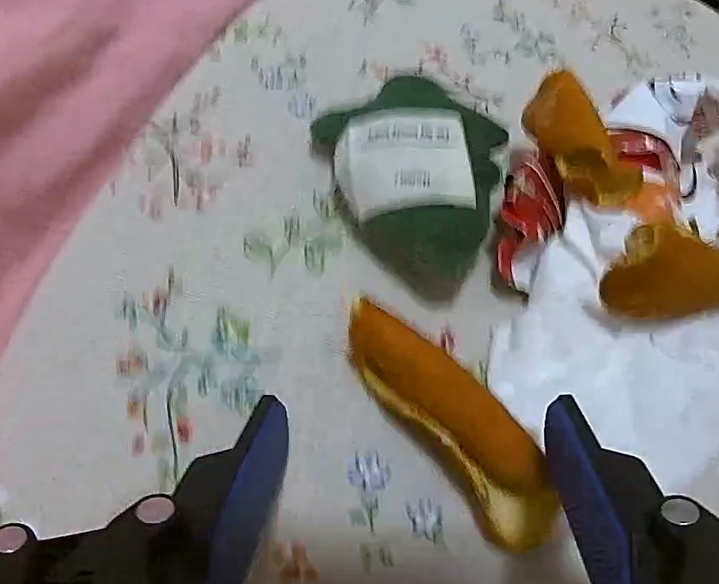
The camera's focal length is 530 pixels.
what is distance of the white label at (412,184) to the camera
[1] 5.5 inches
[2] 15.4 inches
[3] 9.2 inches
1
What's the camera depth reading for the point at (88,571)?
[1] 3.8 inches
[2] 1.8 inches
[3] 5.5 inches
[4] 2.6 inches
4
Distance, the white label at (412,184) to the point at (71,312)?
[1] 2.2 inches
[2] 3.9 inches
2
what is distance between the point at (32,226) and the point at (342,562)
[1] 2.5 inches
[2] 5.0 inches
2
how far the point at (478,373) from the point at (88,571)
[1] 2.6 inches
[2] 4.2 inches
2
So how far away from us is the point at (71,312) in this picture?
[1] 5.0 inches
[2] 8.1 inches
1
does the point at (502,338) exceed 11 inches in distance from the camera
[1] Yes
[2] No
2
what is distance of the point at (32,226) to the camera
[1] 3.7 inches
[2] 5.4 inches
2
